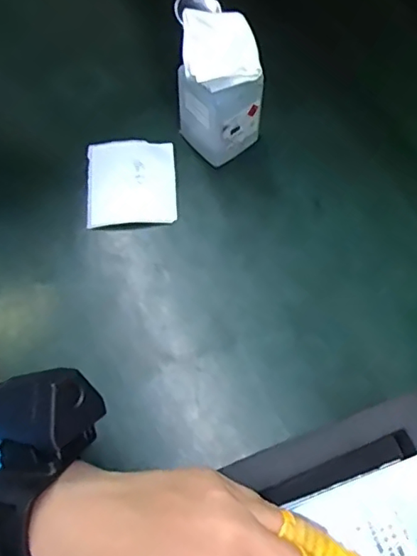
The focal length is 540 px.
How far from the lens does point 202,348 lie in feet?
1.302

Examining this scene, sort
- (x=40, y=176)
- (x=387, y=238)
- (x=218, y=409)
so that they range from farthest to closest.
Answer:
(x=40, y=176) → (x=387, y=238) → (x=218, y=409)

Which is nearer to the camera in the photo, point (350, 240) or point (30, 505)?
point (30, 505)

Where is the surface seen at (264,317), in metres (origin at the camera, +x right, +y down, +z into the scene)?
(0.043, 0.029, 0.411)

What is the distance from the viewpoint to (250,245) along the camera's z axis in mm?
436

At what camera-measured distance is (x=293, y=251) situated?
0.435m

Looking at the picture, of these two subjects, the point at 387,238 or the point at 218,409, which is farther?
the point at 387,238

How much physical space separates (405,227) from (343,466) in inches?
8.20

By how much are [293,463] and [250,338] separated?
0.375ft

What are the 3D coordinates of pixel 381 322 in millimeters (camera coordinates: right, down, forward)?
(134, 34, 412)

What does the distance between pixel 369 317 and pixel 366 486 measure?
14.6 cm

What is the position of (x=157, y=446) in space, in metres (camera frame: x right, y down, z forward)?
(-0.033, 0.111, 0.364)

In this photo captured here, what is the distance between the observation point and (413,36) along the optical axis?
23.14 inches

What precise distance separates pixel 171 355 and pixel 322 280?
0.132m

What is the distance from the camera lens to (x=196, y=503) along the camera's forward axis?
26.1cm

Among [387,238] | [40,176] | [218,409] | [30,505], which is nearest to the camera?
[30,505]

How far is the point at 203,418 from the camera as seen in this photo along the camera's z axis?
0.377m

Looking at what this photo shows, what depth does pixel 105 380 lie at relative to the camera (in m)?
0.381

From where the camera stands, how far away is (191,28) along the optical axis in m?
0.364

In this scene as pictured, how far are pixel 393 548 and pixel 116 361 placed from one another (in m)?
0.210

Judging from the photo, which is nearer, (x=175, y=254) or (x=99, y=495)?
(x=99, y=495)

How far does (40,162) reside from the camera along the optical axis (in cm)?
53.0

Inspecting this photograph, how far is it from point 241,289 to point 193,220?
7.4 centimetres
